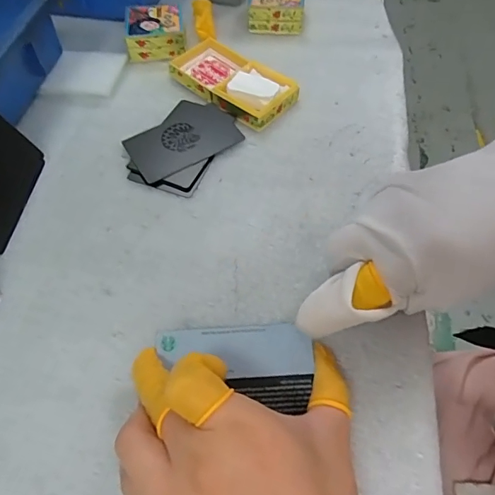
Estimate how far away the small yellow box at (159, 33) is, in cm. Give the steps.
Edges: (125, 34), (184, 34)
True size ≈ 5.8 cm
Apparent size = 184 − 125 = 59 px
Focal length ≈ 440 px
Distance = focal length × true size / apparent size = 440 × 5.8 / 59 = 43.3 cm
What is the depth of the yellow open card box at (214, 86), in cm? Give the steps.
Edges: (184, 51), (284, 112)
True size ≈ 10.1 cm
Apparent size = √((284 − 184)² + (112 − 51)²) = 117 px
Distance = focal length × true size / apparent size = 440 × 10.1 / 117 = 38.0 cm
